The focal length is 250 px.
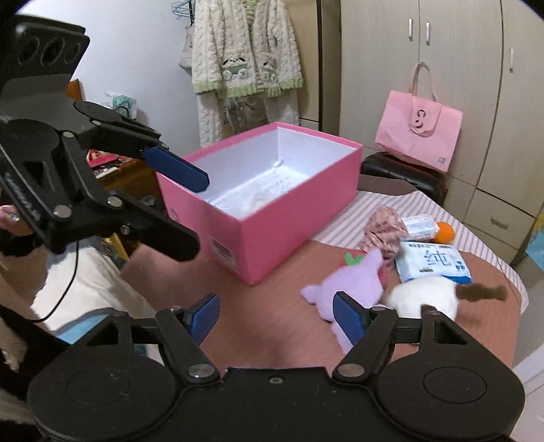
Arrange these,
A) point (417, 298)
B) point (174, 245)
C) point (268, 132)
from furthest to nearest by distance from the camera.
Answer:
point (268, 132)
point (417, 298)
point (174, 245)

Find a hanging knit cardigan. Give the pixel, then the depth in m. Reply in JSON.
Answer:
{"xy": [246, 60], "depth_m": 0.918}

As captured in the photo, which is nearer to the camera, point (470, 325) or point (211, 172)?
point (470, 325)

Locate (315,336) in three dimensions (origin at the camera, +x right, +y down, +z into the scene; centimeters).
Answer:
(4.5, 10.7, 26.6)

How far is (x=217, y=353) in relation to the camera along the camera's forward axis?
0.827ft

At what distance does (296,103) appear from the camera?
126.6 centimetres

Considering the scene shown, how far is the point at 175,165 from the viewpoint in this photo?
6.79 inches

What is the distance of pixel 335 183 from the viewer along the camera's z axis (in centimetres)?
36.8

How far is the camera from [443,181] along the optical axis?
0.83 metres

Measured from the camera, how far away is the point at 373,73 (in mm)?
836

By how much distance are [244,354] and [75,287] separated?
2.218 ft

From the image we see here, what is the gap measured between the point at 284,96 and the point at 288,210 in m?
1.16

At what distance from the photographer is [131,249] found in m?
1.23

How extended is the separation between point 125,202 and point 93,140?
0.07m

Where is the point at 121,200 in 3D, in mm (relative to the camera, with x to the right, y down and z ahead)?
(-66, -17, 94)

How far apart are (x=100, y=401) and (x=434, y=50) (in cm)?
114.5

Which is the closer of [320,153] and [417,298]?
[417,298]

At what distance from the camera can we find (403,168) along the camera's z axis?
2.799 ft
